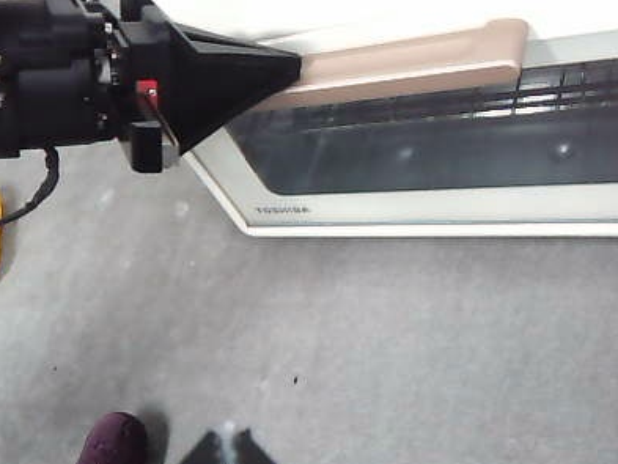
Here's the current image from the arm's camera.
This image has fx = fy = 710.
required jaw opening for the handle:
25 mm.
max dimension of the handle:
99 mm.
